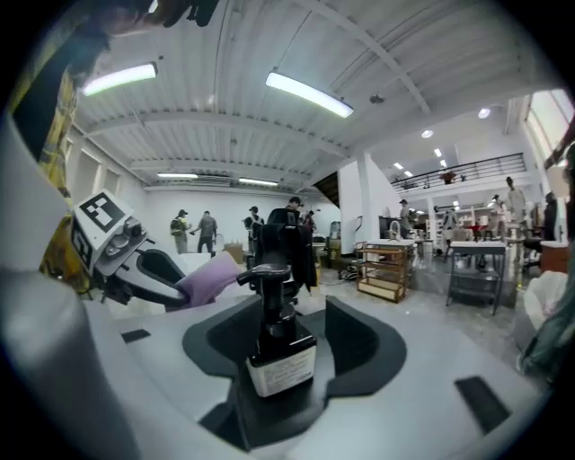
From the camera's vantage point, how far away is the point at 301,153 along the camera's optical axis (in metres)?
3.111

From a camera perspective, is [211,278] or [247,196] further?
[247,196]

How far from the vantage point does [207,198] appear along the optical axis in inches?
170.76

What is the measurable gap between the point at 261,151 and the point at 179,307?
357.2 cm

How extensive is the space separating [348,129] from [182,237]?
4718 millimetres

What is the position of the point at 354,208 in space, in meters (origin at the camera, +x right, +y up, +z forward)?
(1.696, 0.596, 3.409)

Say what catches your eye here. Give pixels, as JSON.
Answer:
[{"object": "dispenser", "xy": [280, 351]}]

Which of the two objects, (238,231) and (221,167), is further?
(238,231)

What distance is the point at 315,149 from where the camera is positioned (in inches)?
115.97

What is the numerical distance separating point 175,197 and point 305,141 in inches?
185.80

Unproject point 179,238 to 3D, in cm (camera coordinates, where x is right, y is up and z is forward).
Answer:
(-303.7, -20.0, 308.1)

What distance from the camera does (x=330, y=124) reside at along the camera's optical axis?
207.7 cm

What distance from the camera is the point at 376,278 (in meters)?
2.063

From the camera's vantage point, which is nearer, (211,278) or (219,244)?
(211,278)

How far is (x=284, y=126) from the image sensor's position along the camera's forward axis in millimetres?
2164

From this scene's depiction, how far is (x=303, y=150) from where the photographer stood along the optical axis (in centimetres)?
299.6

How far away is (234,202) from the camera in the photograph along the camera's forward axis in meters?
4.684

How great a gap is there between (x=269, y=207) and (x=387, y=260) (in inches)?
164.14
